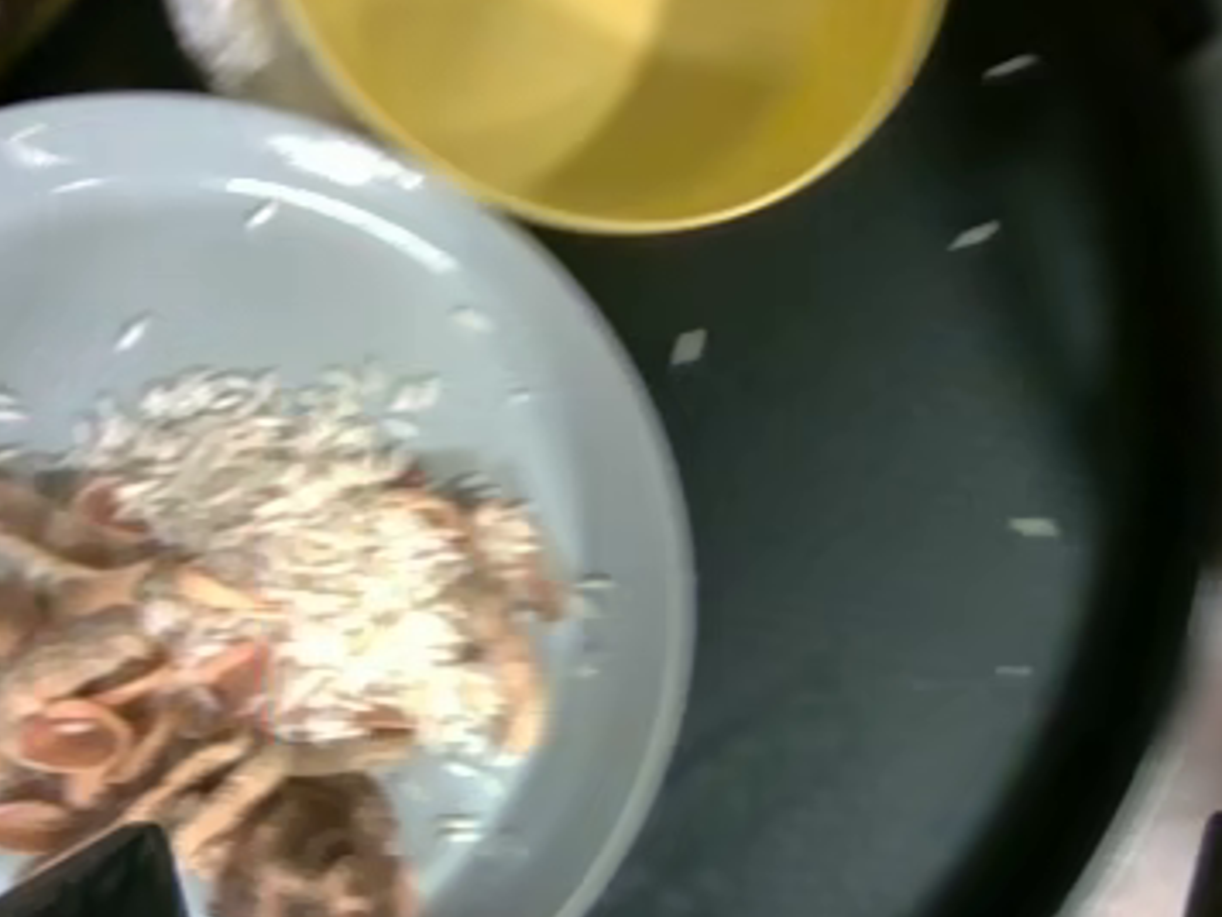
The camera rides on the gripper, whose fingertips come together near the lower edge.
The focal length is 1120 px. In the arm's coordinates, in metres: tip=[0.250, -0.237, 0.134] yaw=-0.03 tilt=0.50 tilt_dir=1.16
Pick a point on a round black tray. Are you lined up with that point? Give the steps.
Round black tray: pixel (942, 400)
Going straight down, the gripper lands at: (553, 651)
Offset right in the image ≈ 0.086 m
Offset up in the image ≈ 0.055 m
Image right, in the arm's axes = (cos(yaw), sin(yaw)) = (cos(-0.03), sin(-0.03)) = (1.000, -0.030)
Image up, in the arm's axes = (-sin(yaw), cos(yaw)) = (0.030, 1.000)
Move = offset right × image right + offset up × image up = 0.086 × (1.000, -0.030) + 0.055 × (0.030, 1.000) = (0.088, 0.052) m
Target = tip + move = (0.250, -0.237) + (0.088, 0.052) = (0.338, -0.185) m
Length of the move = √(0.088² + 0.052²) = 0.102 m
Lined up (within 0.02 m)? 0.102 ≥ 0.02, so no
